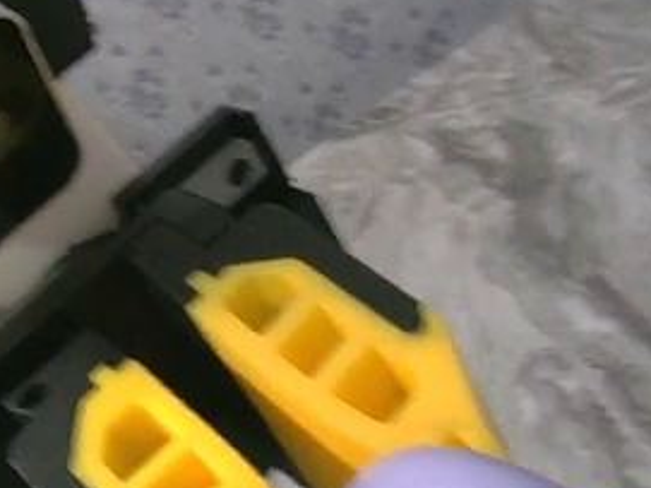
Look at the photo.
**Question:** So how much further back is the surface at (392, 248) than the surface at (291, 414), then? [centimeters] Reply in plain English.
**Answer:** The surface at (392, 248) sits deeper in the scene than the surface at (291, 414), by 50.6 cm.

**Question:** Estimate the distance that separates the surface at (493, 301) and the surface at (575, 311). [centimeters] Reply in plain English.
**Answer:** The estimated distance from the surface at (575, 311) to the surface at (493, 301) is 4.9 cm.

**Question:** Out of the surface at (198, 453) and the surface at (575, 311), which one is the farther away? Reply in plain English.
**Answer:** Comparing the surface at (575, 311) and the surface at (198, 453), the more distant object is the surface at (575, 311).

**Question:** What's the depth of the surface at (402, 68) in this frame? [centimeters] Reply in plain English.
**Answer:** Measured from the camera, the surface at (402, 68) is 86.2 cm away.

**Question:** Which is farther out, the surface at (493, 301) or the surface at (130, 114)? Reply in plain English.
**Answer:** Of the surface at (493, 301) and the surface at (130, 114), the one farther from the camera is the surface at (130, 114).

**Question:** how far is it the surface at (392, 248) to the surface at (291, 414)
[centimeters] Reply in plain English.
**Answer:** The real-world distance between the surface at (392, 248) and the surface at (291, 414) is approximately 50.9 cm.

